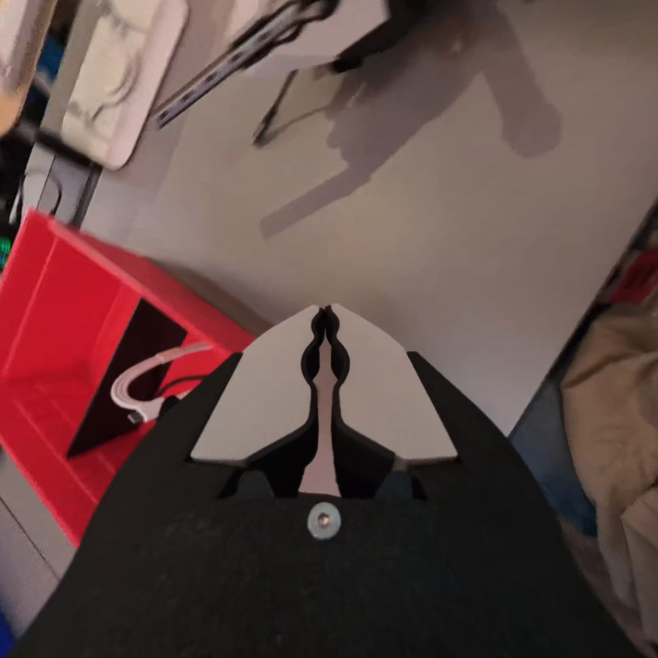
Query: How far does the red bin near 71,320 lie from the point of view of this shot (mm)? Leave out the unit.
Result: 335
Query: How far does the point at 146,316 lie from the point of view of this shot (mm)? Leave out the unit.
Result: 262
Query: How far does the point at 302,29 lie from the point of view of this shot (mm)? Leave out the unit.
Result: 175
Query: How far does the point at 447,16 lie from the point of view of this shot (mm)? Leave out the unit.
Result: 244
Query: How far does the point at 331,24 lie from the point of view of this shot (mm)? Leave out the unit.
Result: 177
